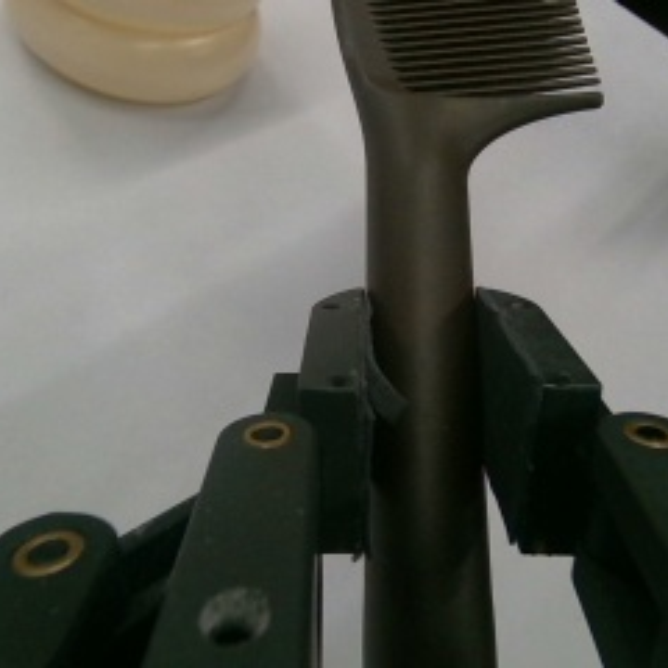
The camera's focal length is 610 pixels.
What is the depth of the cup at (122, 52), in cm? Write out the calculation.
Actual size ≈ 8.7 cm
Endpoints: (32, 52), (254, 52)
Size in pixels = 254 - 32 = 222 px
Depth = focal length × actual size / size in pixels = 610 × 8.7 / 222 = 23.9 cm
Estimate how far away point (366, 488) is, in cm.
8.0
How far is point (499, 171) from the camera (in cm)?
30.8
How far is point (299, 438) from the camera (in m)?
0.07
